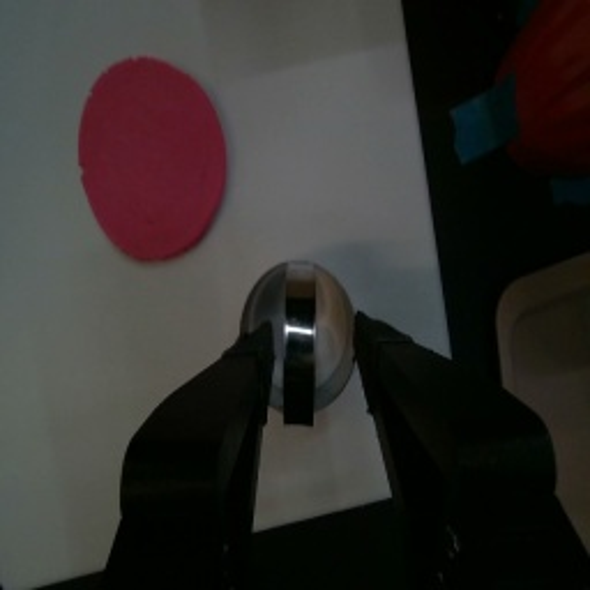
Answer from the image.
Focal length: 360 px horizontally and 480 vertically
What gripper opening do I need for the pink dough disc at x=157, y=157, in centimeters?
7.9
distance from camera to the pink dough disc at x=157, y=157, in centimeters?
18.8
